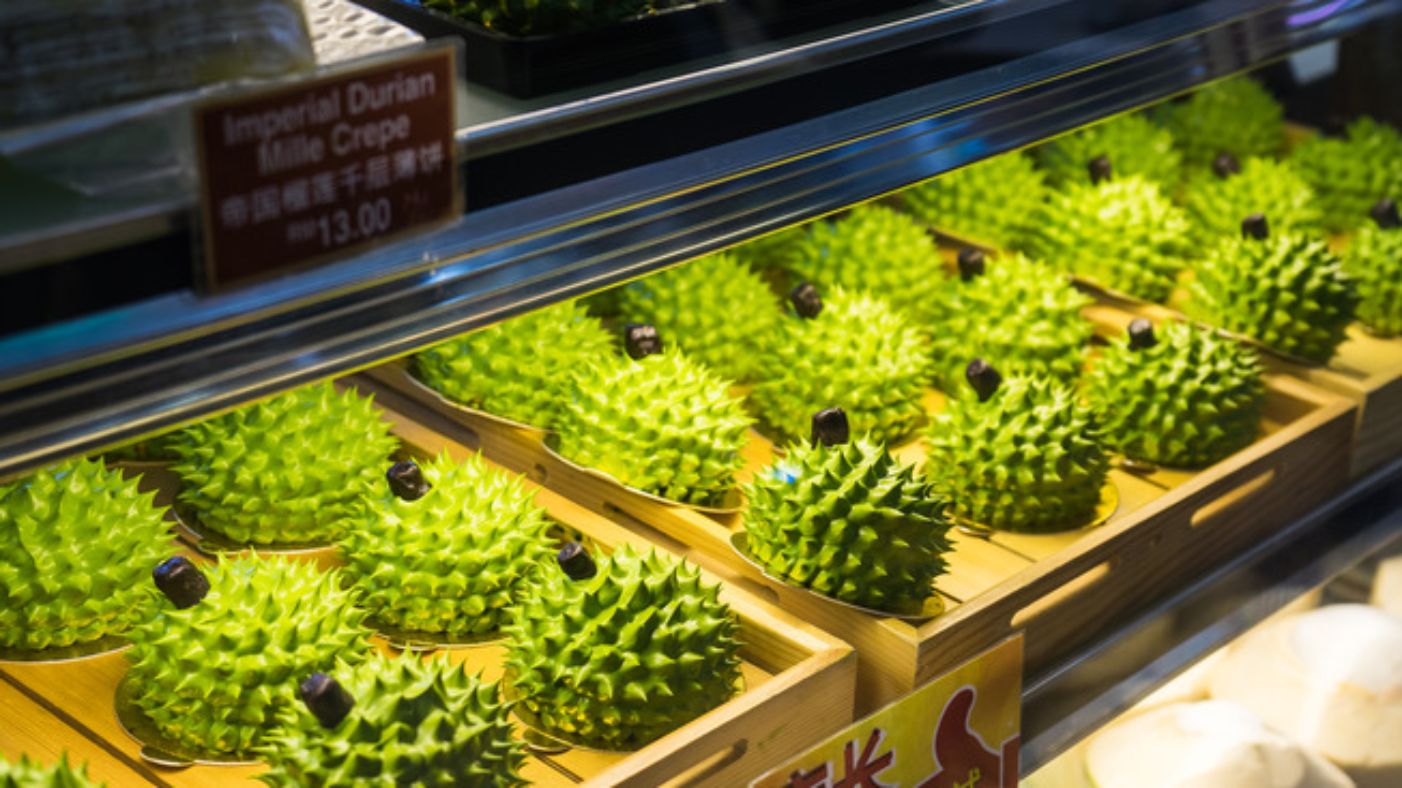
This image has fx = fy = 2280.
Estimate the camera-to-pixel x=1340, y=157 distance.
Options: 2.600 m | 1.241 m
1.241 m

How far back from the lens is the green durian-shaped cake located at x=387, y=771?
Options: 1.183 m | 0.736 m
0.736 m

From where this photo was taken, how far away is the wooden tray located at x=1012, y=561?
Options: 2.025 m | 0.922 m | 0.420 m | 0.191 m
0.922 m

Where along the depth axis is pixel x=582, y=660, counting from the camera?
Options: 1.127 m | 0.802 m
0.802 m

